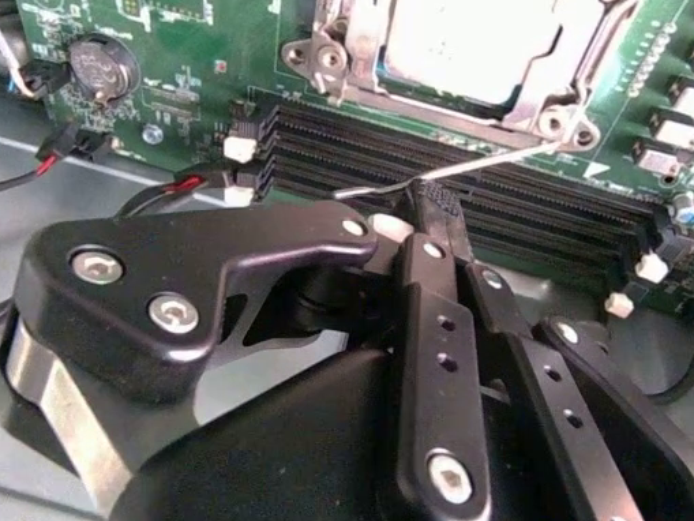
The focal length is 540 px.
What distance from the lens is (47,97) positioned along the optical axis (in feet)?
0.677

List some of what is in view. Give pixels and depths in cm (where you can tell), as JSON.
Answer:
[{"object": "thin wire locking lever", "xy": [505, 158]}, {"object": "coin battery", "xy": [97, 66], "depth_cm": 18.4}, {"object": "cpu cover", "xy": [355, 57], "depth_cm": 15.9}]

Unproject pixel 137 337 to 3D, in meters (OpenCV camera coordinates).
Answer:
(-0.026, 0.009, 0.068)

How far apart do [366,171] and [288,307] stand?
3.63 inches

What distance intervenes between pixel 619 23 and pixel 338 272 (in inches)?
3.98

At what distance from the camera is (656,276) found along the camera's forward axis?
17.1 cm

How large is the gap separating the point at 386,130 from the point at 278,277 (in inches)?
3.74

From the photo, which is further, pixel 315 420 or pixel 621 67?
pixel 621 67

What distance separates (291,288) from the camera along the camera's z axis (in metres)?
0.110

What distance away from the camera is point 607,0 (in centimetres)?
13.4

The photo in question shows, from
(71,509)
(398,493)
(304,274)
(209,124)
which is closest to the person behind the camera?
(398,493)

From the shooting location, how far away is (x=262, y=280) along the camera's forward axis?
0.097 m

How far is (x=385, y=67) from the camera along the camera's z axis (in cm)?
15.9

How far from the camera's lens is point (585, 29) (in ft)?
0.451

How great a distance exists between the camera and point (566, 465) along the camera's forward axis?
72 mm

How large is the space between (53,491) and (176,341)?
0.314 feet

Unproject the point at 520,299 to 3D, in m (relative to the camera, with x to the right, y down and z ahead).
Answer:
(0.068, 0.015, 0.209)
